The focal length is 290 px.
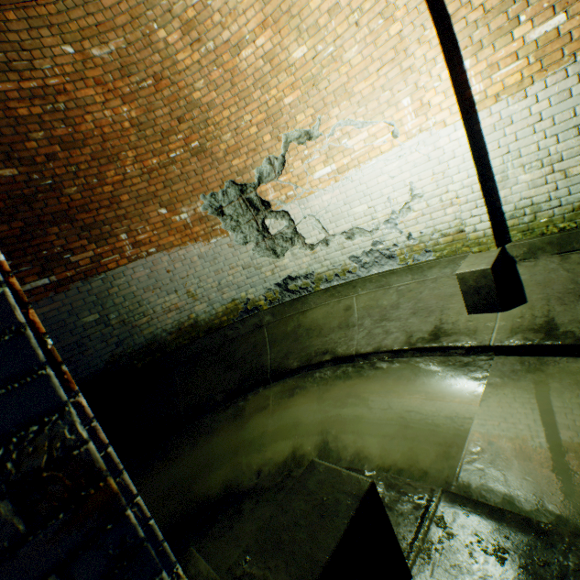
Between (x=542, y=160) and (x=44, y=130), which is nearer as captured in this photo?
(x=542, y=160)

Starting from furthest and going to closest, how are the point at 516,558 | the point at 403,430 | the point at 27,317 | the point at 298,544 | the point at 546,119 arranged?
the point at 546,119, the point at 403,430, the point at 516,558, the point at 298,544, the point at 27,317

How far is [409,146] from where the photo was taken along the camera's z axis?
389 centimetres

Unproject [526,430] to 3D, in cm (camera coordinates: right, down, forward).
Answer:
(159, 95, 198)

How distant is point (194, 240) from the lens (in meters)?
5.16

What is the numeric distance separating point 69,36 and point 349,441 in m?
5.14

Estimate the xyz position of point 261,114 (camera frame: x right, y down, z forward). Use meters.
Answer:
(-0.43, -2.65, 4.43)

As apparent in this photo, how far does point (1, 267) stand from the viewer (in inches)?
30.7

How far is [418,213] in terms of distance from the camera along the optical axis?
4.14 meters

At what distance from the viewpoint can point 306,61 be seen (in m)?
3.87

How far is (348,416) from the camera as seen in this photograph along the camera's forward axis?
9.21ft

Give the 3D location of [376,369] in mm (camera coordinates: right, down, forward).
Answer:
(1000, 927, 3406)

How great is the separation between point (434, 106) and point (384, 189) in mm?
1131

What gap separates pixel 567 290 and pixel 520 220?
99 centimetres

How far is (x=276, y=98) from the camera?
425 centimetres

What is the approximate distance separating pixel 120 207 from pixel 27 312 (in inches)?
182

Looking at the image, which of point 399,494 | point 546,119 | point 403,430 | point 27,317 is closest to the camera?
point 27,317

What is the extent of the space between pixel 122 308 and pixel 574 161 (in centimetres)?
617

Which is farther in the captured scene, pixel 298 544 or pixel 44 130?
pixel 44 130

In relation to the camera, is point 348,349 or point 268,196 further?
point 268,196

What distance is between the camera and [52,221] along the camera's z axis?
4293 millimetres

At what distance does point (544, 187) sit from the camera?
324 centimetres

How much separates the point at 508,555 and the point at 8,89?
5861 mm
